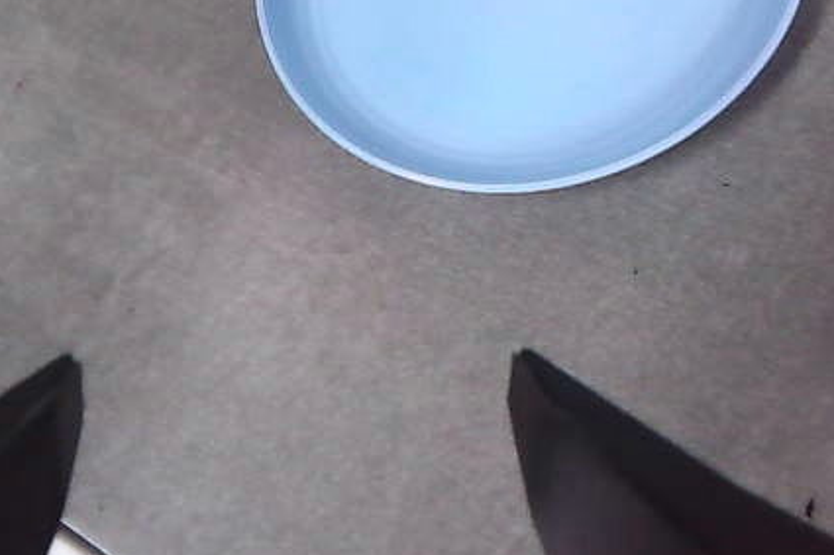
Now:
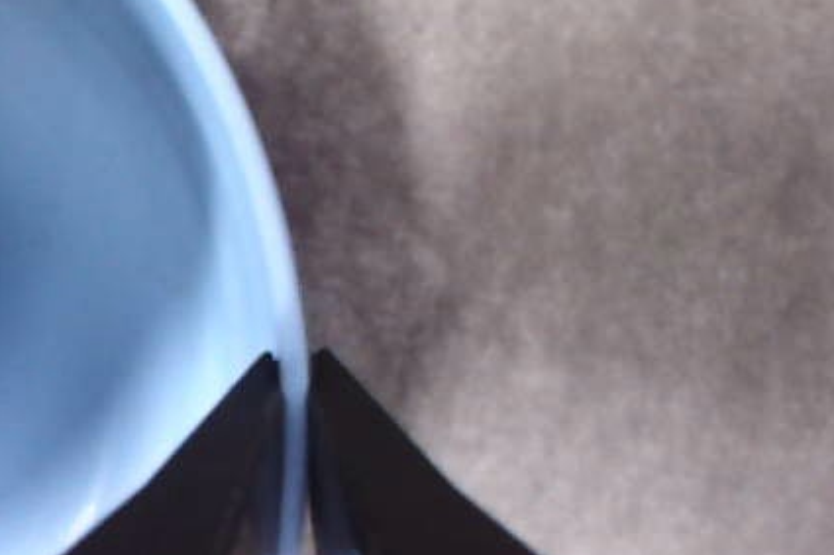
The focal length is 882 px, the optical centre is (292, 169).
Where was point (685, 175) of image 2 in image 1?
out of view
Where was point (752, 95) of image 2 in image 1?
out of view
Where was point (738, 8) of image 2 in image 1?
out of view
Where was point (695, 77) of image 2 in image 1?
out of view
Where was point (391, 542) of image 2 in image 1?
on the gripper
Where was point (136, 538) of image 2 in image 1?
on the gripper
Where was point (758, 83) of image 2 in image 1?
out of view
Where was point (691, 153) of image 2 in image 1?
out of view
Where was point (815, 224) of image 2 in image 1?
out of view
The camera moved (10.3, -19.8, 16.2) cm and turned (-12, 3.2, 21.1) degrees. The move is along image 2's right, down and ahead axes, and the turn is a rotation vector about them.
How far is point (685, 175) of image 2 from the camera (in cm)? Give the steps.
Same point in image 1: out of view, so can't triangulate
Estimated depth ≈ 12.5 cm
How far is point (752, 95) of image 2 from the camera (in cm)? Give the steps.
Same point in image 1: out of view, so can't triangulate
Estimated depth ≈ 12.2 cm
